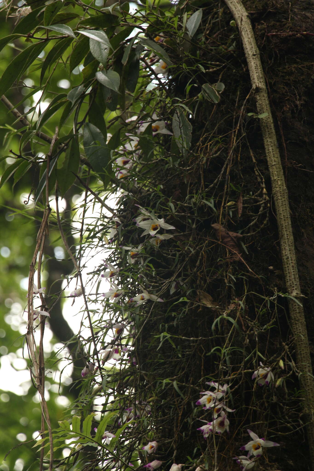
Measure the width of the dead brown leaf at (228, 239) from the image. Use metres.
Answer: 0.025 meters
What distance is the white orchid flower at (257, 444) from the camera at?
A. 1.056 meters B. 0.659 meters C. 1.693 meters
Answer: B
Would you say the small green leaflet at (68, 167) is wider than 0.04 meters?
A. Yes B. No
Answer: B
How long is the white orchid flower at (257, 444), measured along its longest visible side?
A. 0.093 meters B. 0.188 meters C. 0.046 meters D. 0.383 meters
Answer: C
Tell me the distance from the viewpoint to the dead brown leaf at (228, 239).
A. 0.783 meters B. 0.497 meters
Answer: A
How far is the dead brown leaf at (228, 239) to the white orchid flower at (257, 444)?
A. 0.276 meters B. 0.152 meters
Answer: A
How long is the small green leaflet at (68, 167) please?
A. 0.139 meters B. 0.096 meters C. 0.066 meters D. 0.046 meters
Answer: B
